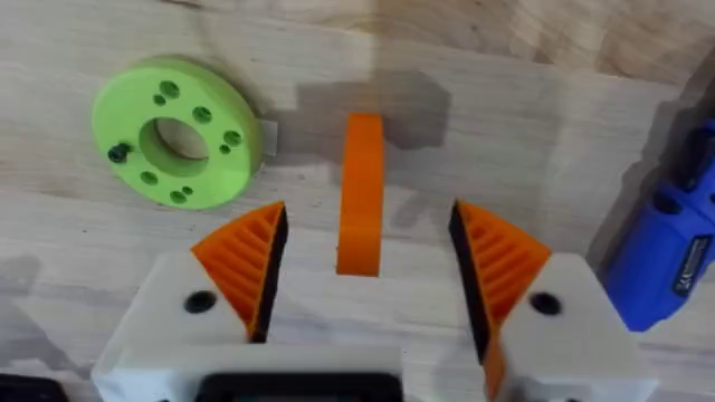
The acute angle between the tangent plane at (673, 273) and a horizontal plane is 18°.
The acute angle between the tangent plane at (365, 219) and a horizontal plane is 48°.
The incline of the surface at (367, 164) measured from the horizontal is 75°.
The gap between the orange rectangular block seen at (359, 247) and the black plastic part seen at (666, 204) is 163 mm.
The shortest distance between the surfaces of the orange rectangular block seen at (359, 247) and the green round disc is 49 mm.
